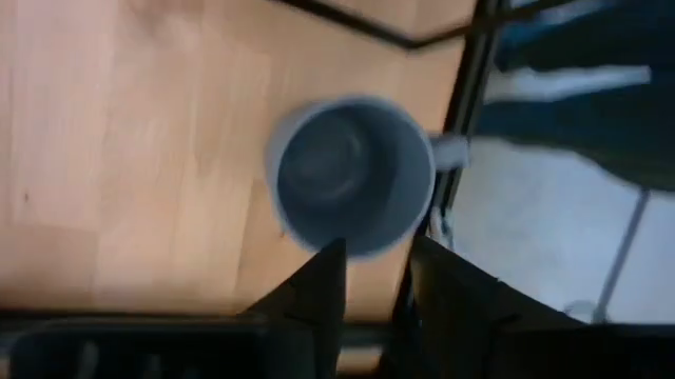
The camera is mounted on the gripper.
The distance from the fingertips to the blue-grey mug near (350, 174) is 16 centimetres.
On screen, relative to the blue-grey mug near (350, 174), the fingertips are lower.
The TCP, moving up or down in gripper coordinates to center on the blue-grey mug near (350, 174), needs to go 2 centimetres down.
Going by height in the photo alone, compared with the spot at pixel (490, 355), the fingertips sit higher.
